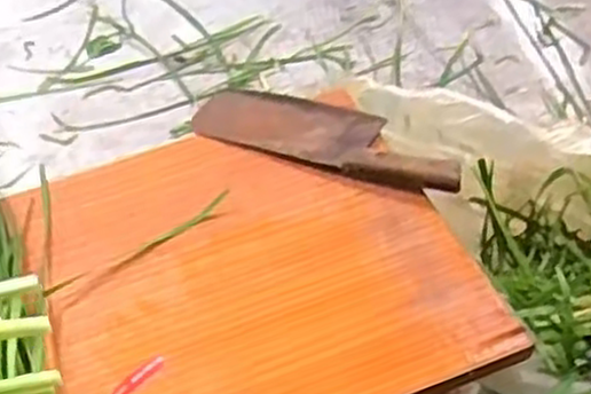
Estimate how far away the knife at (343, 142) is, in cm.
83.4
